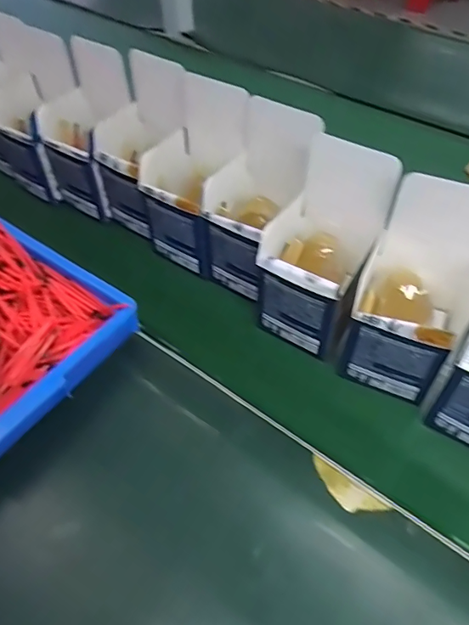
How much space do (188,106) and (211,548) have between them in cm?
42.8

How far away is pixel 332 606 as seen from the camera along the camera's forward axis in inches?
13.65

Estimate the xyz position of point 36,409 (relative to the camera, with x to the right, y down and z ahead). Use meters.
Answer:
(-0.165, 0.081, 0.401)

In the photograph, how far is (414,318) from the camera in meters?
0.43

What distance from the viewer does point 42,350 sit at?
45.2 centimetres

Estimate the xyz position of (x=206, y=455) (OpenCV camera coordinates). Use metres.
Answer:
(-0.024, 0.124, 0.418)

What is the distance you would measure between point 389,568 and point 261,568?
0.10m

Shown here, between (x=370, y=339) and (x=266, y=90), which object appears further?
(x=266, y=90)

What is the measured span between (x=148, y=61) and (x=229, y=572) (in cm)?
49.6

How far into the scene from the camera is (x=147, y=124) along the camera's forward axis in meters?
0.58

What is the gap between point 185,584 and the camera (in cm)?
36.0

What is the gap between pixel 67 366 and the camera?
41.8 cm

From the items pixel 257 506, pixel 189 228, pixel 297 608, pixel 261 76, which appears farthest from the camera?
pixel 261 76

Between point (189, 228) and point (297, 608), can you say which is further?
point (189, 228)

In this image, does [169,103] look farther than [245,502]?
Yes

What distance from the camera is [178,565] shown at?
0.37 meters

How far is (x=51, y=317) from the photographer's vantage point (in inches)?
18.61

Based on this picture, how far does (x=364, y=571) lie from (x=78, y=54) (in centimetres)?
61.2

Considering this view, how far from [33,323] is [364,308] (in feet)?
1.03

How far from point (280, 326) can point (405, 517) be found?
0.20 m

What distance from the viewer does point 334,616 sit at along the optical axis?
13.52 inches

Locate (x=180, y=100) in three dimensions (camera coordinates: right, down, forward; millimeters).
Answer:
(-58, -228, 517)

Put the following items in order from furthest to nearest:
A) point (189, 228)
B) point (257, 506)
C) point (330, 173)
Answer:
point (189, 228) > point (330, 173) > point (257, 506)
